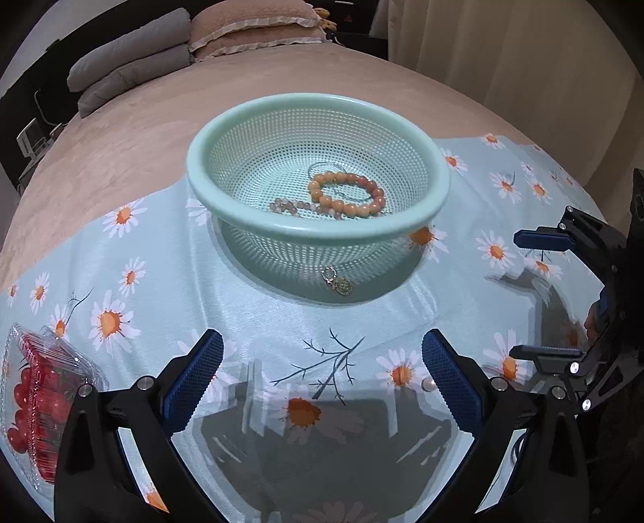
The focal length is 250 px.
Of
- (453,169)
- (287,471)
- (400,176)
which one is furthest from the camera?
(453,169)

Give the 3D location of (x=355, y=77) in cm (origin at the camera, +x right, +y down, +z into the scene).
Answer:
(8.5, -45.7, 48.7)

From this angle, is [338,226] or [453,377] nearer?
[453,377]

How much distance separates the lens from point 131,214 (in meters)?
0.22

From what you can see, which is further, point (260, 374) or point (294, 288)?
point (294, 288)

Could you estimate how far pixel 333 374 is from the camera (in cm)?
15.3

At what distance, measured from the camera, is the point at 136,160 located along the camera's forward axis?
0.913 ft

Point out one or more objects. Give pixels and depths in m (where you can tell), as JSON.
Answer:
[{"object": "pale pink bead bracelet", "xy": [294, 207]}, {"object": "small pearl-like bead", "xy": [427, 384]}, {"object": "daisy-print cloth", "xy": [250, 313], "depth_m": 0.171}, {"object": "ring", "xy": [340, 282]}, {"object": "mint green mesh basket", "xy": [418, 219]}, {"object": "orange bead bracelet", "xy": [346, 193]}]

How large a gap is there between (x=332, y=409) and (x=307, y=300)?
0.08 m

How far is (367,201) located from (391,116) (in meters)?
0.10

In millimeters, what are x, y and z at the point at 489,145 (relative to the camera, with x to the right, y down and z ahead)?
(307, -213, 338)

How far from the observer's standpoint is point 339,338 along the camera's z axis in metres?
0.17

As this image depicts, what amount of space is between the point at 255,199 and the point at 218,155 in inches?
2.35

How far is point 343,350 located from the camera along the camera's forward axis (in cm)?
16.3

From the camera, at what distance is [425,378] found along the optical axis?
0.503 ft

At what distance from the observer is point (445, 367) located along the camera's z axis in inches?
3.38

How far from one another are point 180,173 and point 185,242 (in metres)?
0.12

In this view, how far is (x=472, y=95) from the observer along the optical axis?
903mm
